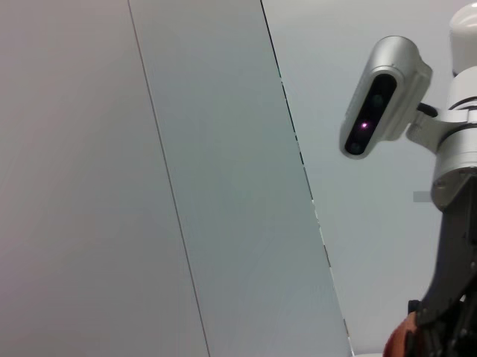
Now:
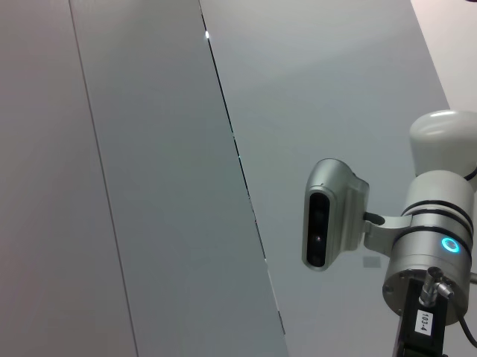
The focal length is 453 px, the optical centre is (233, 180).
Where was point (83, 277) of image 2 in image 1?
[139, 204]
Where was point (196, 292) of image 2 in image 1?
[244, 223]
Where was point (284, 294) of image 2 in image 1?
[330, 229]
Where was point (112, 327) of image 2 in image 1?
[167, 251]
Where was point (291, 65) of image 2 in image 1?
out of view
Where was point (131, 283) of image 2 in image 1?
[183, 212]
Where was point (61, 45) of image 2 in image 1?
out of view
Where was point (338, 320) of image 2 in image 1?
[385, 253]
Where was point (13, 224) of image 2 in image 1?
[72, 151]
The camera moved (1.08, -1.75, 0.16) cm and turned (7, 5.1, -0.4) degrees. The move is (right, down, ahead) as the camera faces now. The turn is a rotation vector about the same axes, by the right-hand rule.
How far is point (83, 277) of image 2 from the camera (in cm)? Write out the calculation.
In image 1: (139, 204)
Lens distortion: small
With the camera's turn undone = (139, 204) rotated by (-7, -5.1, 0.4) degrees = (94, 261)
Disparity in y = 261 − 277 = -16 px
Pixels from centre = 261 − 180 = 81 px
Depth = (focal length × move down − pixels from centre × move ahead) ÷ disparity = (453 × (-1.75) − 81 × 0.16) ÷ (-16) = (-792.75 − 12.96) ÷ (-16) = -805.71 ÷ (-16) = 50.4 cm
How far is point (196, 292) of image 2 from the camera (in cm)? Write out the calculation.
In image 1: (244, 223)
Lens distortion: small
With the camera's turn undone = (244, 223) rotated by (-7, -5.1, 0.4) degrees = (203, 280)
Disparity in y = 280 − 292 = -12 px
Pixels from centre = 280 − 180 = 100 px
Depth = (focal length × move down − pixels from centre × move ahead) ÷ disparity = (453 × (-1.75) − 100 × 0.16) ÷ (-12) = (-792.75 − 16) ÷ (-12) = -808.75 ÷ (-12) = 67.4 cm
